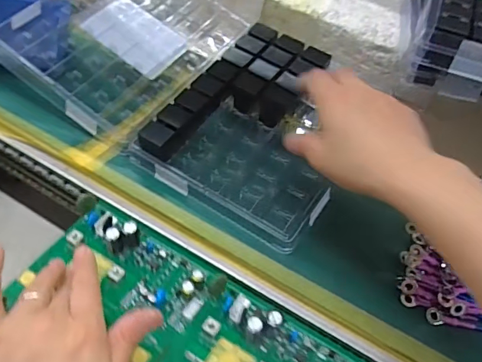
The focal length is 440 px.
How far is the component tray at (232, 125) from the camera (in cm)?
41.7
